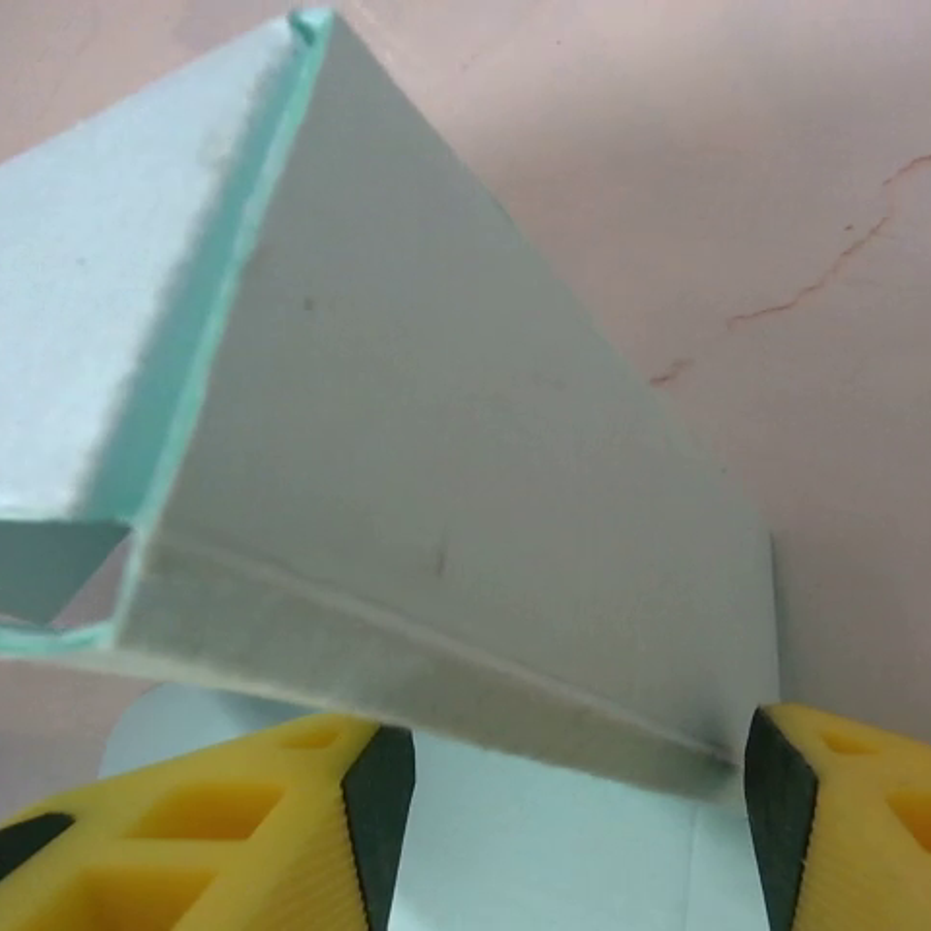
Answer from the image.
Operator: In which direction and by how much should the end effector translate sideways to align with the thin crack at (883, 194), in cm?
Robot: right 5.2 cm
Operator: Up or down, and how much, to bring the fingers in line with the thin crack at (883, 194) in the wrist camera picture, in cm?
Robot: up 5.5 cm
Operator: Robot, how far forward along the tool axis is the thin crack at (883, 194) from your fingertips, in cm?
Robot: approx. 7.0 cm
